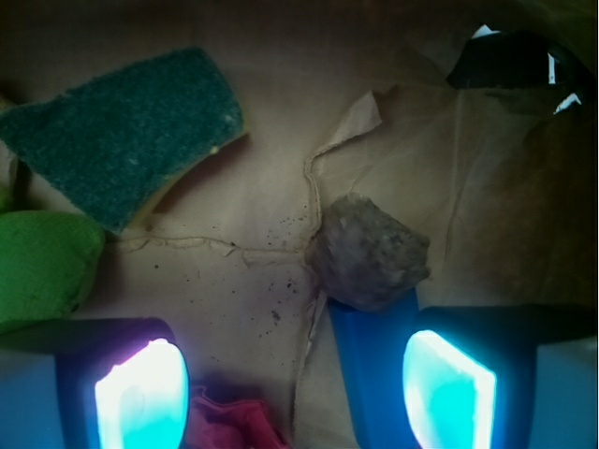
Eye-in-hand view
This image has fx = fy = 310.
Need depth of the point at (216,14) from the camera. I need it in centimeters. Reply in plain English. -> 9.3cm from the camera.
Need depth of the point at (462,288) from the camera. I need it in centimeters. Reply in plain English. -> 11.4cm from the camera.
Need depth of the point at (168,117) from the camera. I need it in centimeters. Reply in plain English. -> 7.5cm from the camera.
